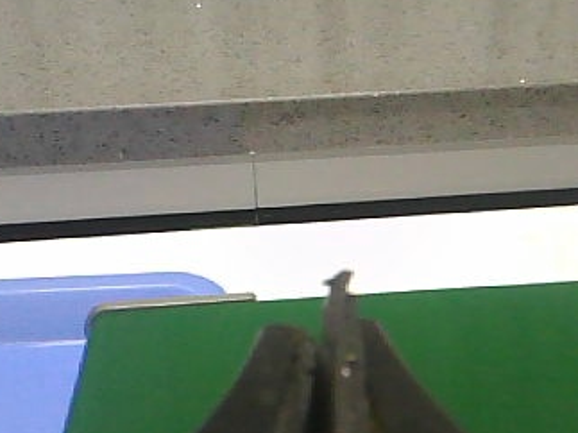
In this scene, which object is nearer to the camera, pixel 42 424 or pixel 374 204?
pixel 42 424

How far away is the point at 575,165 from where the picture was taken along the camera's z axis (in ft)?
1.918

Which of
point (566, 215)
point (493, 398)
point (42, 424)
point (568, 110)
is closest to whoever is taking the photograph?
point (493, 398)

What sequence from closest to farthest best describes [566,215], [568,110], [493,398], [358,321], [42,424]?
[358,321] → [493,398] → [42,424] → [568,110] → [566,215]

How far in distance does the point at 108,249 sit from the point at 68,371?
0.403ft

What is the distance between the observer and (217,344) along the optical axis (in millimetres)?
397

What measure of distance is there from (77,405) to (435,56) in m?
0.354

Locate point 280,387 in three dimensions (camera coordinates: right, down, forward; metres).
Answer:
(-0.001, 0.019, 0.099)

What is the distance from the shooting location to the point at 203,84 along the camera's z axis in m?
0.576

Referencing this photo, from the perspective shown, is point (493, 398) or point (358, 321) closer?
point (358, 321)

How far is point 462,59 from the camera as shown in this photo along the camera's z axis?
0.594m

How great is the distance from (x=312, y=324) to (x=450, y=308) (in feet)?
0.213

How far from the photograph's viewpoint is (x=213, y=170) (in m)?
0.580

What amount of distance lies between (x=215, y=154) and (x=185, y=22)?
0.156 metres

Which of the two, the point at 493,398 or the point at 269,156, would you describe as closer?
the point at 493,398

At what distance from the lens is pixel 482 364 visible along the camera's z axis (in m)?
0.376

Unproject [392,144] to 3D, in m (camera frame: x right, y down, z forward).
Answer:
(0.068, -0.048, 0.571)

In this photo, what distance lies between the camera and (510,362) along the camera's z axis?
37.6 centimetres

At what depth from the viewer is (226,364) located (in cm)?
38.6

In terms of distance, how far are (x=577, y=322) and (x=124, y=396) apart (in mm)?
201

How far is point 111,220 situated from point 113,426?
259 millimetres

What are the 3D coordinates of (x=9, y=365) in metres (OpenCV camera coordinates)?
(-0.151, 0.081, 0.488)

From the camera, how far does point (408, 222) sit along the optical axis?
59.8 centimetres
